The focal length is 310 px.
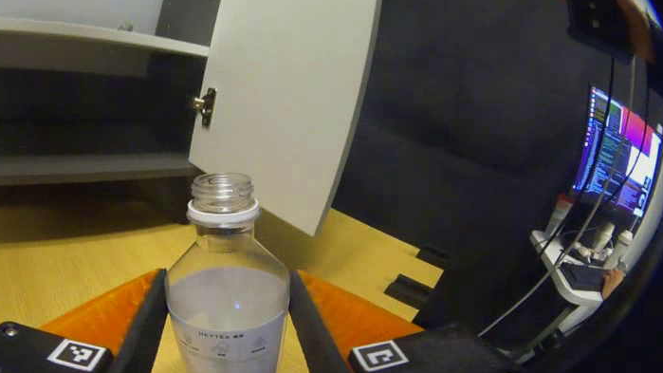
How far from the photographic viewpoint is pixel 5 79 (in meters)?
0.247

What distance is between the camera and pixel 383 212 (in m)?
1.424

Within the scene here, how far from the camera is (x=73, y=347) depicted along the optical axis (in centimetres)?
5.3

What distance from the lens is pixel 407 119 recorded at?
1.272 metres

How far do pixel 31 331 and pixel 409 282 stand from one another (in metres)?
0.519

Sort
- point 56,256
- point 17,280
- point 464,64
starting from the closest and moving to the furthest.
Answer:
1. point 17,280
2. point 56,256
3. point 464,64

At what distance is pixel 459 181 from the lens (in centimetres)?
126.5

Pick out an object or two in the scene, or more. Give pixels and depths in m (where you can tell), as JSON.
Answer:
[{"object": "cabinet", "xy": [41, 27], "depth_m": 0.156}, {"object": "clear uncapped bottle", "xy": [228, 317]}, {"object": "monitor", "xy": [615, 146]}]

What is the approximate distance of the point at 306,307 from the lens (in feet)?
0.410

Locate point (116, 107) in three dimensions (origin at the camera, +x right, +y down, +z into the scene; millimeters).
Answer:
(-414, -171, 463)

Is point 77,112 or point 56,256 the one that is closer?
point 56,256

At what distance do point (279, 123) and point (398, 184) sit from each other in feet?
3.768

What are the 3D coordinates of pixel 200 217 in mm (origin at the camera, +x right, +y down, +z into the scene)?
(-48, 14, 105)

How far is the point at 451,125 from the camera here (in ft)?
4.139

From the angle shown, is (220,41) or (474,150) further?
(474,150)

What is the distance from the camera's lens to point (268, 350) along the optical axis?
0.418 ft

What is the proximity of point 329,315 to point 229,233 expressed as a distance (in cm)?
5.7

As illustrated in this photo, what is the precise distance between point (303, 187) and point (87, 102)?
46.2cm
